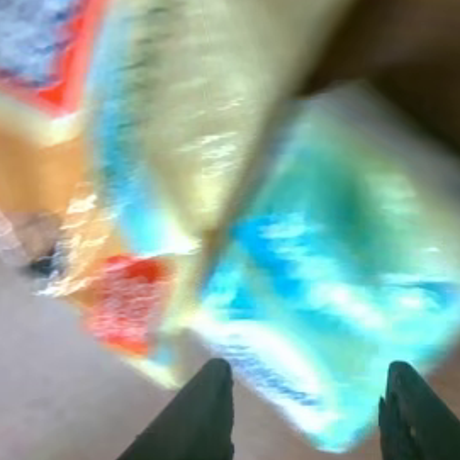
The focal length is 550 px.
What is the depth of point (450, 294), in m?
0.107
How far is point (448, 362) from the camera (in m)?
0.142
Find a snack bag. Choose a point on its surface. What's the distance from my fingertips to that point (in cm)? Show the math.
Where the fingertips would meet: pixel (304, 388), depth ≈ 9.5 cm
Snack bag: pixel (384, 245), depth ≈ 11.1 cm
Forward = object depth - fingertip depth = 11.1 - 9.5 = 1.6 cm
Right of the fingertips ≈ 1.6 cm
Down from the fingertips ≈ -2.3 cm
Total distance = √(forward² + right² + down²) = √(1.6² + 1.6² + (-2.3)²) = 3.2 cm
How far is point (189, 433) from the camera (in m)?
0.067
